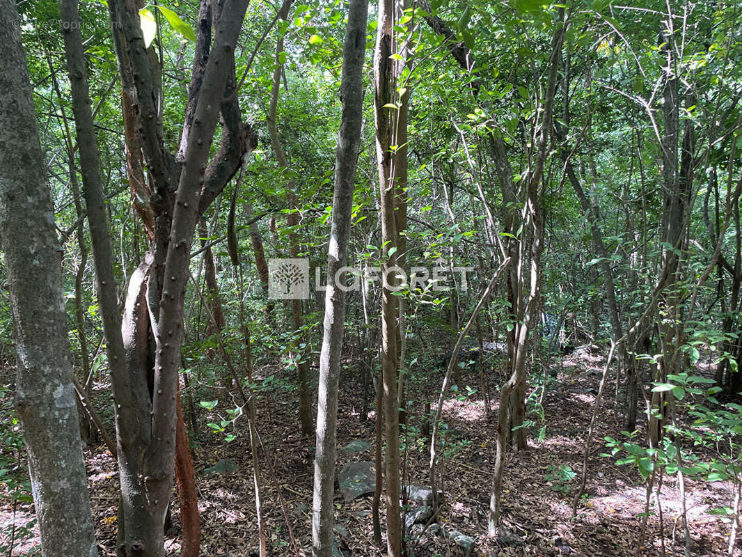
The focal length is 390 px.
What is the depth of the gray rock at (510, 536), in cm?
322.9
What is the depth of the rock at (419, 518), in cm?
347.5
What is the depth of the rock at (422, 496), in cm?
380.5
